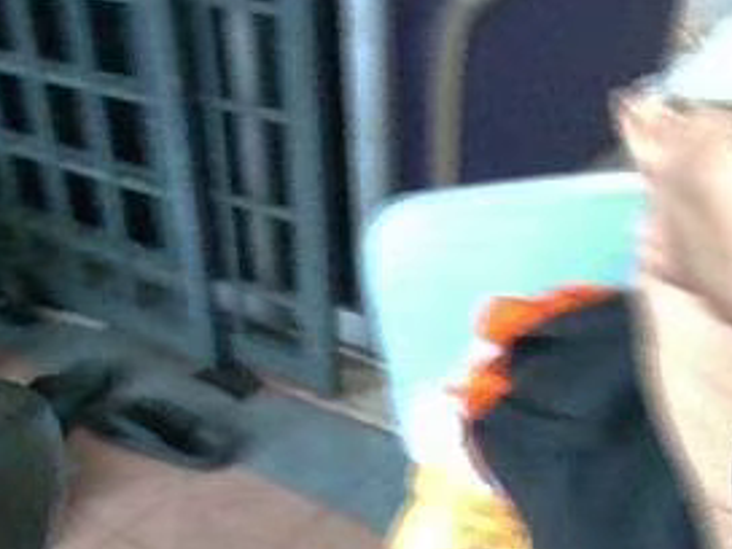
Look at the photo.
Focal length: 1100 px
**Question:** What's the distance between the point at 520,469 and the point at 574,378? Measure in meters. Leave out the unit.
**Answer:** 0.041

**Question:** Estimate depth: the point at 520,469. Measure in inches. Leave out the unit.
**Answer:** 16.3

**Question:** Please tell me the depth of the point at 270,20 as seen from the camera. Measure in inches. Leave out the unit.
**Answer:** 50.8

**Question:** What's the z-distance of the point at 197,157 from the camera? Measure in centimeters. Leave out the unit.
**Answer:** 139.4

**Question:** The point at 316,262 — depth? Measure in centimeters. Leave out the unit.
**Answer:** 135.8

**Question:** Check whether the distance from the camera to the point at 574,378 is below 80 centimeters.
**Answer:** yes

